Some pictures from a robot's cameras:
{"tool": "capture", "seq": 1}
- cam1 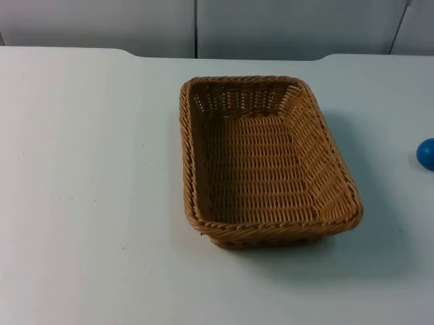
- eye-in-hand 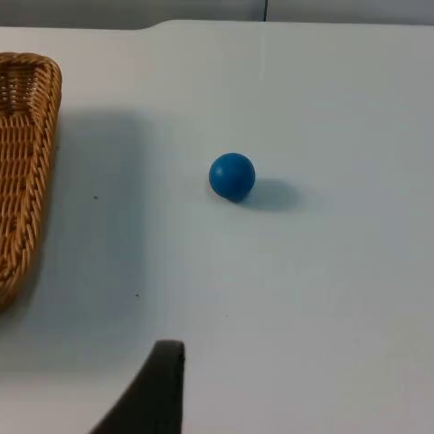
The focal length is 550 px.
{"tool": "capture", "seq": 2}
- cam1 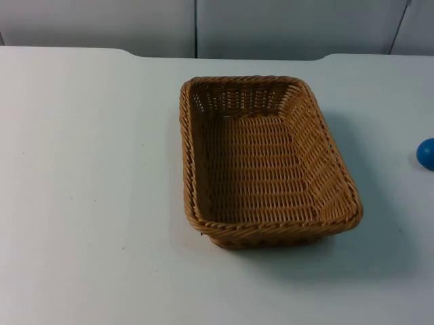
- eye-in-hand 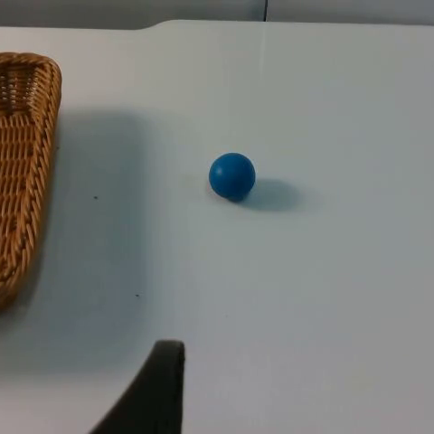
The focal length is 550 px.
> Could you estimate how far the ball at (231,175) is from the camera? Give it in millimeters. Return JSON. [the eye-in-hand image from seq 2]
{"result_mm": 501}
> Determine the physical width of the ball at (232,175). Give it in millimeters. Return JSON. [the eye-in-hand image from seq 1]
{"result_mm": 44}
